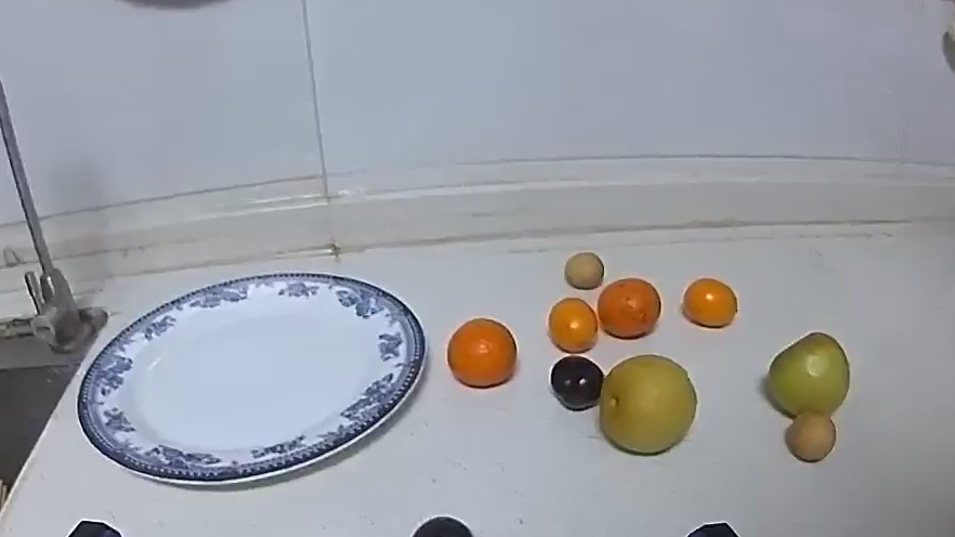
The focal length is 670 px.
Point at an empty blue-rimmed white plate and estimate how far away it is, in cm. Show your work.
Position in the image: (249, 376)
Edge pixels: (80, 423), (423, 335)
Apparent span = √((423 - 80)² + (423 - 335)²) = 354 px
True span ≈ 21.4 cm
Distance from the camera = focal length × true span / apparent span = 670 × 21.4 / 354 = 40.5 cm
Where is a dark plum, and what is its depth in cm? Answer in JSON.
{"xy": [576, 381], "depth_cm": 34.9}
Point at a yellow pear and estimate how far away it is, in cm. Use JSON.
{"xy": [646, 403], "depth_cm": 30.6}
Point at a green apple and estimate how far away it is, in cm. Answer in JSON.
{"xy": [809, 374], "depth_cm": 30.9}
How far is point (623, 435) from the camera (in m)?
0.31
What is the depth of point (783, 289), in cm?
45.1
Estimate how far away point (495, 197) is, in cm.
53.4
